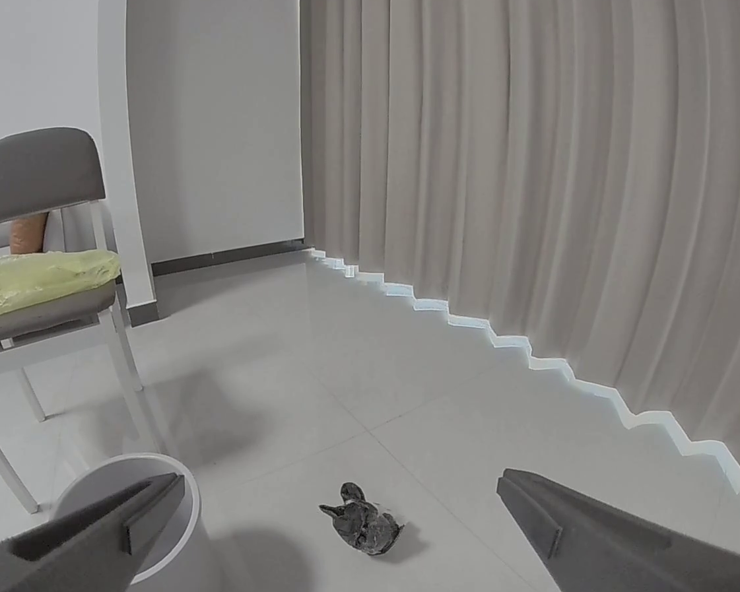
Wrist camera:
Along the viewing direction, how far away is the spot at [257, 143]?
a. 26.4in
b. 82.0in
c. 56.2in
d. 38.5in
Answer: b
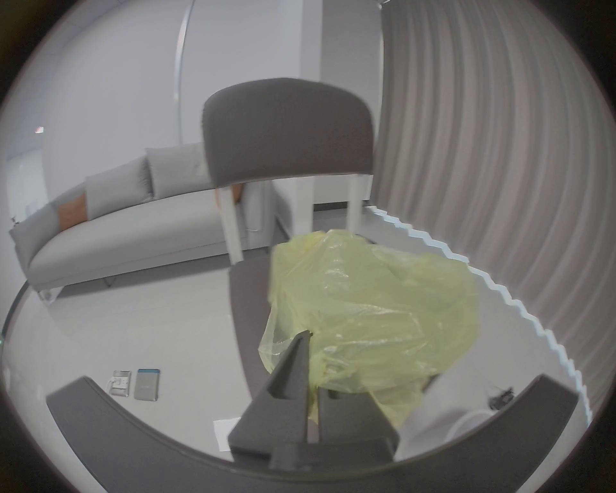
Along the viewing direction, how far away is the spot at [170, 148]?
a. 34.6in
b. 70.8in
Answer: a
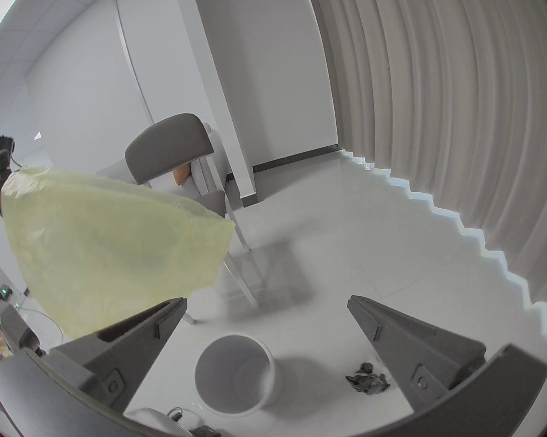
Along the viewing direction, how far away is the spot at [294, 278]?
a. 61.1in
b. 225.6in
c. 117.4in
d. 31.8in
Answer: d
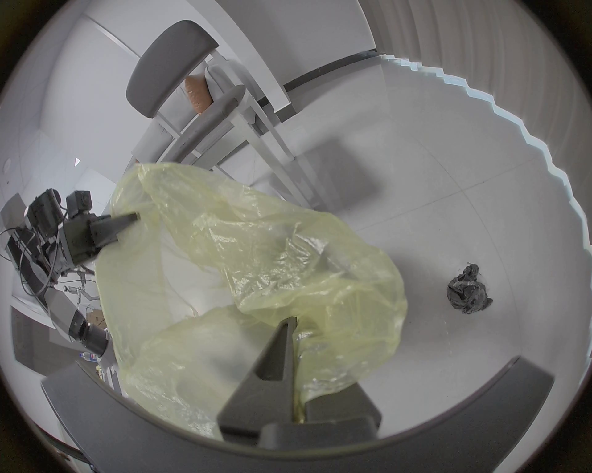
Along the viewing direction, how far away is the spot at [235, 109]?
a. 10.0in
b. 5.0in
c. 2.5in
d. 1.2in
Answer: a
